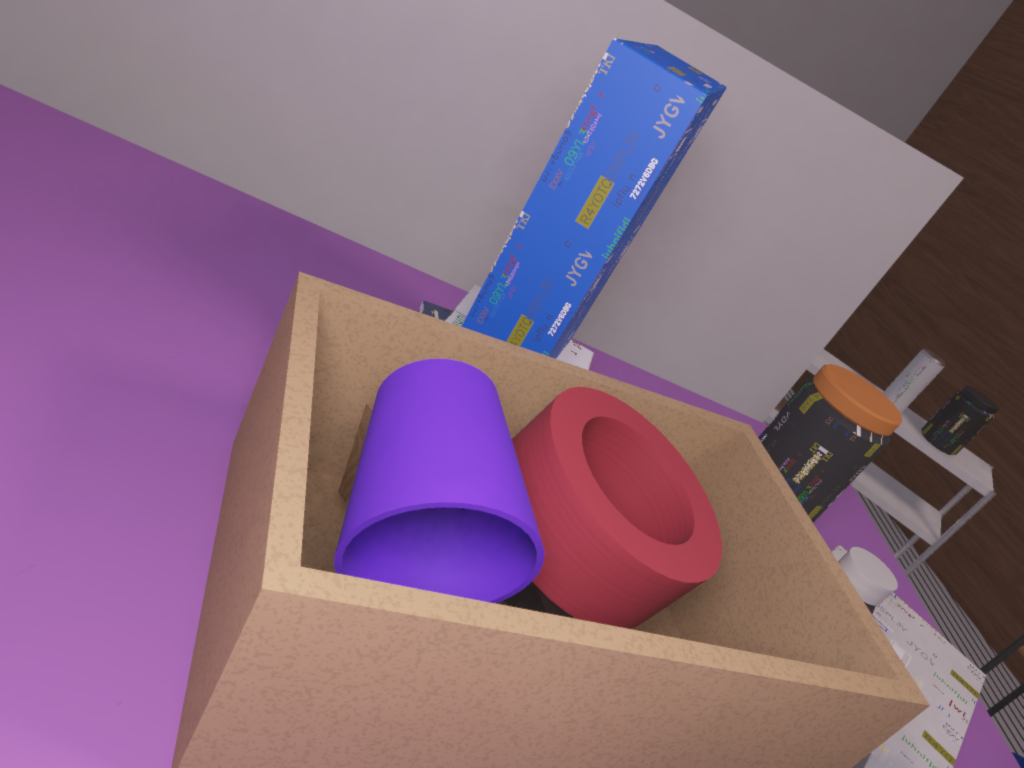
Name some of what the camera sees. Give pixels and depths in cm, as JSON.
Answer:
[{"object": "jar", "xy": [829, 435], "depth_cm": 58.7}, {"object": "cup", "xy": [436, 464], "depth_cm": 28.5}]

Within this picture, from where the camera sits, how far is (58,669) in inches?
11.95

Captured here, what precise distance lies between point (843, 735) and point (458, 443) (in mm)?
226

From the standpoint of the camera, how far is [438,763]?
0.307 m

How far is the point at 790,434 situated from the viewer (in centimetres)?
60.9

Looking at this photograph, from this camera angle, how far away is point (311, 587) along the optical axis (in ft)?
0.785

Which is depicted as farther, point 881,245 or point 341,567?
point 881,245

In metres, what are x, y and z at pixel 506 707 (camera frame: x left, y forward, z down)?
(0.002, 0.291, 0.122)

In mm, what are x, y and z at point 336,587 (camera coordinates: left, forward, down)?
(56, 244, 64)

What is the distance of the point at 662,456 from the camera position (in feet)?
1.366

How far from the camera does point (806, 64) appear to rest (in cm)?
323.4

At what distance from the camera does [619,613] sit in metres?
0.359

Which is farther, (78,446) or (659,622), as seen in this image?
(659,622)

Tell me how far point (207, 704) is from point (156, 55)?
736mm

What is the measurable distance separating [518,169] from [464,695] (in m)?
0.673

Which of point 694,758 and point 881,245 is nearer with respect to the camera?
point 694,758

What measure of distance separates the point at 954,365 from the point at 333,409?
3173mm

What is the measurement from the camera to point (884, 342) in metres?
3.341
